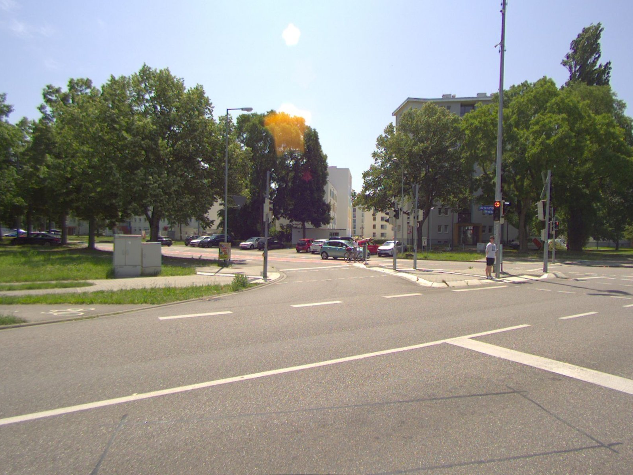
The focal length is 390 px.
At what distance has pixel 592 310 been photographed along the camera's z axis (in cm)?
846

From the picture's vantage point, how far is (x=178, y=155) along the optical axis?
24.6 m

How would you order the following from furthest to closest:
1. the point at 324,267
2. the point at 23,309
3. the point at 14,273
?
the point at 324,267, the point at 14,273, the point at 23,309

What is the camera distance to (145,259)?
53.5 ft

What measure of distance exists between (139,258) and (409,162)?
35.6m

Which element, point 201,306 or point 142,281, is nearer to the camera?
point 201,306

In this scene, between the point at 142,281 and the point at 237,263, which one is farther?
the point at 237,263

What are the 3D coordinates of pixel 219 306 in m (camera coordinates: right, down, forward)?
(-2.17, 1.49, 8.67)

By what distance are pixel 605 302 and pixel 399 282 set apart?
5.74 m

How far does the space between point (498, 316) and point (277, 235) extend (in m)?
65.2

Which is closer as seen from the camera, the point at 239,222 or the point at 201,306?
the point at 201,306

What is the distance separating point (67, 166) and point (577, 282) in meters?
25.9

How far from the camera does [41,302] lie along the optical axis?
8722mm

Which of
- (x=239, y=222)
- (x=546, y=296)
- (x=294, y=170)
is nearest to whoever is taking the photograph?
(x=546, y=296)

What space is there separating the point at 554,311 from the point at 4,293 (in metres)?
13.0

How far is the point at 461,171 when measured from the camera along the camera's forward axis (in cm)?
4917

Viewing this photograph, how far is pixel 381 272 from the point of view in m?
17.5

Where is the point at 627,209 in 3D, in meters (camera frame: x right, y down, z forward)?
(29.87, -2.54, 38.10)

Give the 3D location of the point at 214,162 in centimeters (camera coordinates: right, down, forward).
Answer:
(-657, -461, 2495)

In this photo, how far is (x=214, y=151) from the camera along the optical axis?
26.4 metres

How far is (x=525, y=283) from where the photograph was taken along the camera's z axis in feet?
44.7

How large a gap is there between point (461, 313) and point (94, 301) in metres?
8.13

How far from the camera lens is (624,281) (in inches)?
573
